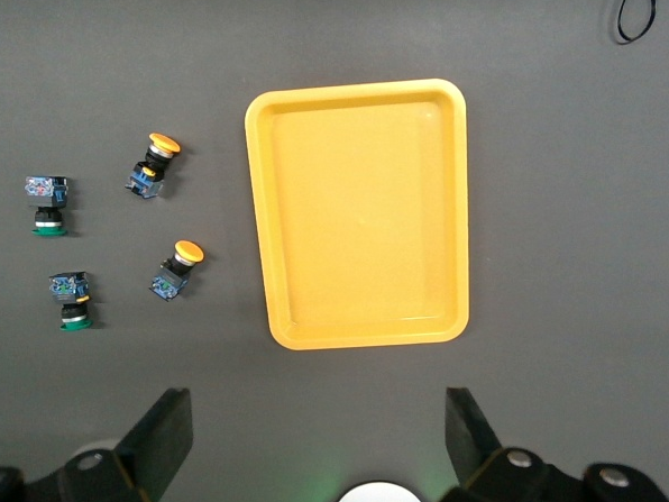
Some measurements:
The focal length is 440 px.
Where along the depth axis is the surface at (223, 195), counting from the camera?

22.8 inches

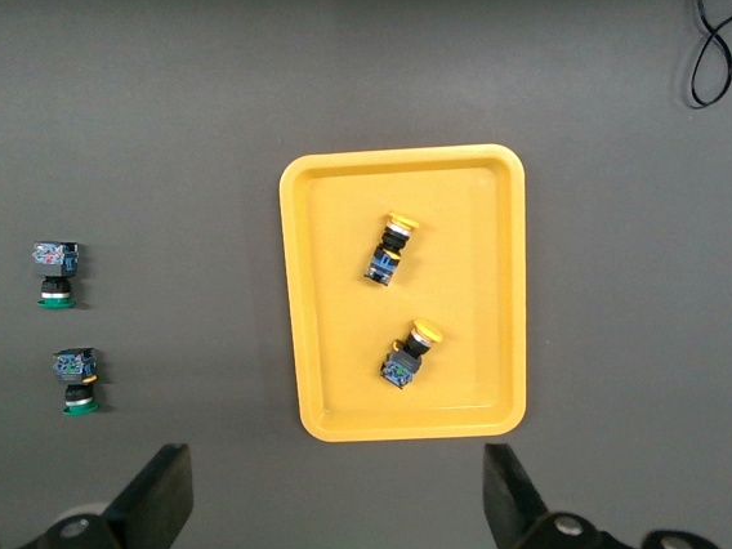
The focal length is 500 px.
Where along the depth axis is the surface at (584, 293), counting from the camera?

22.9 inches

